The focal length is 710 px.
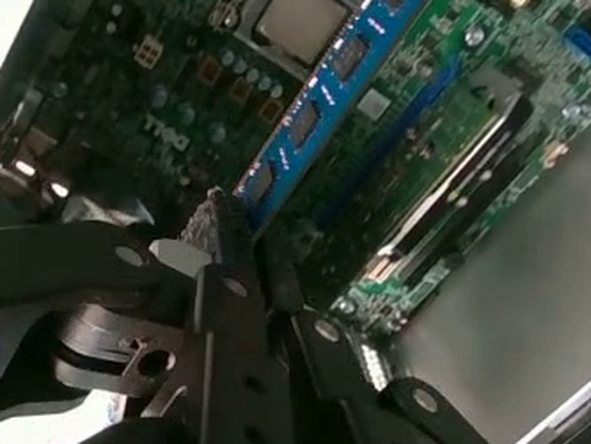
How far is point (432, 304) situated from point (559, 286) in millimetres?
90

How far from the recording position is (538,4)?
359mm

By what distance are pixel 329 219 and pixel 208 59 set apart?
107 mm

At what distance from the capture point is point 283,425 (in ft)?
0.296

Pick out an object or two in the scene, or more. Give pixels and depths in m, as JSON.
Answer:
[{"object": "processor", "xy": [293, 7], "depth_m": 0.342}, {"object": "motherboard", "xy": [173, 31], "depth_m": 0.345}]

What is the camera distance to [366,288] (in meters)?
0.420

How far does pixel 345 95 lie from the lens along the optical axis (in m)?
0.158

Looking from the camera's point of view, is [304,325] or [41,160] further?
[41,160]

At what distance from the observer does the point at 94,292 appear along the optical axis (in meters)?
0.104

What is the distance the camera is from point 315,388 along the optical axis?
11.1cm

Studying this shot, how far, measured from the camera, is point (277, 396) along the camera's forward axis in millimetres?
96

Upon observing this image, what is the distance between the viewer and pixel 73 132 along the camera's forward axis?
0.349 meters

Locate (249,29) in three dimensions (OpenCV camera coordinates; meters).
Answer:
(-0.023, -0.091, 0.344)

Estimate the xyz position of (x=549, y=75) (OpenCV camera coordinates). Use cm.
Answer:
(12.3, -7.1, 37.6)

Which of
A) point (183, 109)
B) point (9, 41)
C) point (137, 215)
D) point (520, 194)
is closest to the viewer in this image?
point (9, 41)

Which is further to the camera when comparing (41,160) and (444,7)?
(444,7)

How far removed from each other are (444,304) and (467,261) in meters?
0.027

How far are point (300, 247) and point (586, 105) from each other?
0.160 meters
